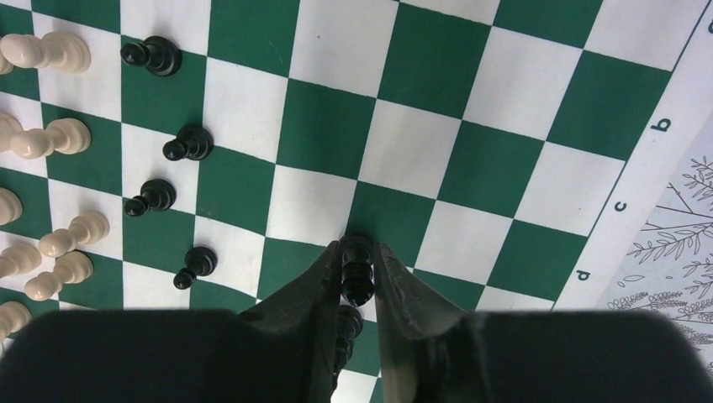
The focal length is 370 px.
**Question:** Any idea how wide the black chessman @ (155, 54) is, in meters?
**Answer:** 0.021 m, roughly.

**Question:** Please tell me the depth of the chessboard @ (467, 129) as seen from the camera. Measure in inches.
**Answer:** It's about 6.1 in away.

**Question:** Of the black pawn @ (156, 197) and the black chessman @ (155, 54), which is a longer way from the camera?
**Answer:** The black pawn is the more distant one.

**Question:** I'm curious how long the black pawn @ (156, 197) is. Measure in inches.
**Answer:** That's around 0.8 in.

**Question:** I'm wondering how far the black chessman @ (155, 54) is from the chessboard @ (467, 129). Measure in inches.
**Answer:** About 5.1 in apart.

